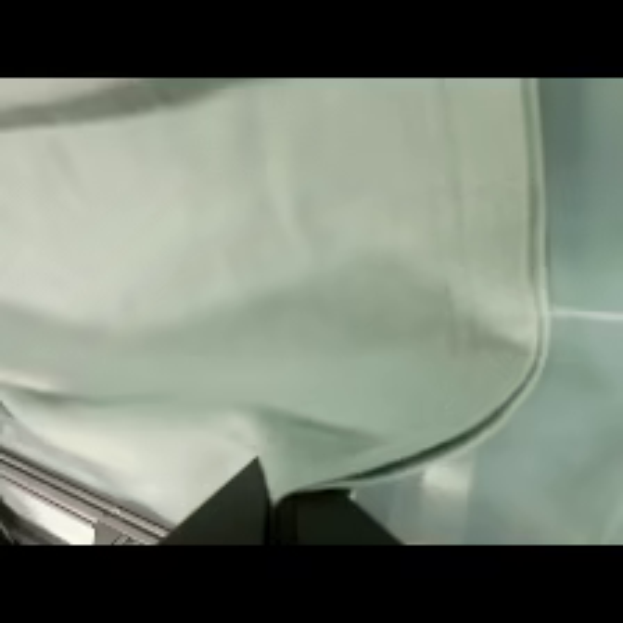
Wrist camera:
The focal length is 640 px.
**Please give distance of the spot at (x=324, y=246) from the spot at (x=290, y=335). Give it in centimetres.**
5

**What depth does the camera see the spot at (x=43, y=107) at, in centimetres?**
23

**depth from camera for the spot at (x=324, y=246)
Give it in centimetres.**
20

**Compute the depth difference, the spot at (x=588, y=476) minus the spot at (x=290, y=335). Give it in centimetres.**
-4

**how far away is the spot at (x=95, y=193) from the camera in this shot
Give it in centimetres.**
24

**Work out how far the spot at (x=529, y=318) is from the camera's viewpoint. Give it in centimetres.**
17

